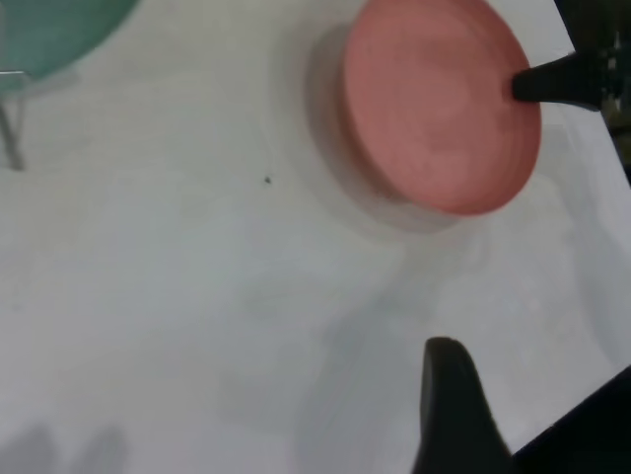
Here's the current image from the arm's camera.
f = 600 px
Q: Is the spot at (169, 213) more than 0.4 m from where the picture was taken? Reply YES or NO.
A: NO
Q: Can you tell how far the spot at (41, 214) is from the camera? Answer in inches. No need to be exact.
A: 9 in
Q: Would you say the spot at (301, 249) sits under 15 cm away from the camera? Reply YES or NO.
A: NO
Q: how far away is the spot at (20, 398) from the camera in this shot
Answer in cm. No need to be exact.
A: 21 cm
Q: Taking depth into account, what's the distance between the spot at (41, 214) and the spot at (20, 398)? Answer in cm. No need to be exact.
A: 7 cm
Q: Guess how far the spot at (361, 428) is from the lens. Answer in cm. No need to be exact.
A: 28 cm
